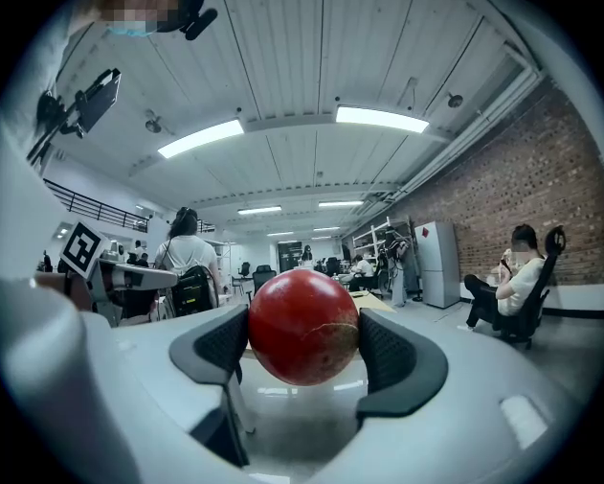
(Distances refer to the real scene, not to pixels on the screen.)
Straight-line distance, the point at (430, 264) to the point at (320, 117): 9.5 ft.
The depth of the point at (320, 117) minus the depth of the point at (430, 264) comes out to -2.1 ft.
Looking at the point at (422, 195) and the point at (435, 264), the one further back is the point at (422, 195).
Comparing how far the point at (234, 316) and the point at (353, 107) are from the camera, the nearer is the point at (234, 316).
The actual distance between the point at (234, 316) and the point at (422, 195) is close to 13.0 ft.
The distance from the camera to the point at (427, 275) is 7.0 ft.
